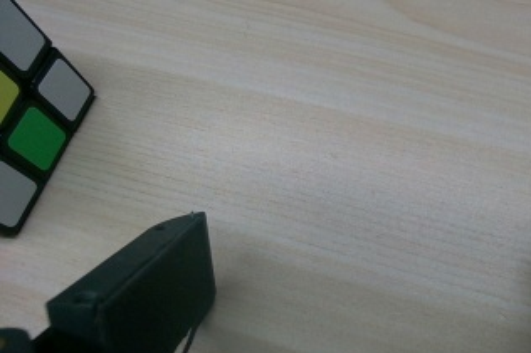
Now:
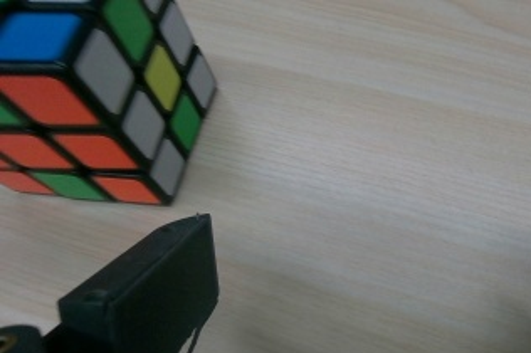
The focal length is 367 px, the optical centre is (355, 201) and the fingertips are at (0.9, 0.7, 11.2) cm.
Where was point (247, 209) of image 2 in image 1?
[107, 240]
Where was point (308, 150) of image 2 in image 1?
[188, 169]
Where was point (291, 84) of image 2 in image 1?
[182, 91]
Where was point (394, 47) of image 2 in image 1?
[305, 48]
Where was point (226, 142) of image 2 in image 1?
[95, 159]
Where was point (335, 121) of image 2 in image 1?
[224, 134]
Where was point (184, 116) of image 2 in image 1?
[33, 132]
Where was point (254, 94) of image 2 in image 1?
[138, 104]
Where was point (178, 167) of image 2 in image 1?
[31, 191]
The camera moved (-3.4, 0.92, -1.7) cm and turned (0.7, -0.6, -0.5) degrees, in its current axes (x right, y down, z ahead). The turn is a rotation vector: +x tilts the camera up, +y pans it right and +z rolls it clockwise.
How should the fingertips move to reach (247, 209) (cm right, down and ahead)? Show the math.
In image 1: (107, 240)
Lens distortion: small
With the camera's turn undone = (107, 240) rotated by (-0.7, 0.6, 0.5) degrees = (112, 242)
Shift in x = 112 - 247 = -135 px
Pixels from centre = 112 - 355 = -243 px
Depth = (focal length · move right - pixels from centre · move ahead) / shift = (367 · (-3.4) - (-243) · (-1.7)) / (-135) = (-1247.8 - 413.1) / (-135) = -1660.9 / (-135) = 12.3 cm
Right of the camera = (x - centre x) · depth / focal length = (247 - 355) · 12.3 / 367 = -3.6 cm
Down from the camera = (y - centre y) · depth / focal length = (209 - 201) · 12.3 / 367 = 0.3 cm
From the fingertips = (right, down, depth) - fingertips = (-3.6, 0.3, 12.3) - (0.9, 0.7, 11.2) = (-4.5, -0.4, 1.1) cm
Would the fingertips close on that exact spot? maybe
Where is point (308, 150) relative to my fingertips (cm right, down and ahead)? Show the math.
In image 1: (188, 169)
Lens distortion: small
With the camera's turn undone = (188, 169) rotated by (-0.7, 0.6, 0.5) degrees = (193, 172)
Shift in x = 193 - 308 = -115 px
Pixels from centre = 193 - 355 = -162 px
Depth = (focal length · move right - pixels from centre · move ahead) / shift = (367 · (-3.4) - (-162) · (-1.7)) / (-115) = (-1247.8 - 275.4) / (-115) = -1523.2 / (-115) = 13.2 cm
Right of the camera = (x - centre x) · depth / focal length = (308 - 355) · 13.2 / 367 = -1.7 cm
Down from the camera = (y - centre y) · depth / focal length = (150 - 201) · 13.2 / 367 = -1.8 cm
From the fingertips = (right, down, depth) - fingertips = (-1.7, -1.8, 13.2) - (0.9, 0.7, 11.2) = (-2.6, -2.5, 2.0) cm
Would the fingertips close on that exact spot? no
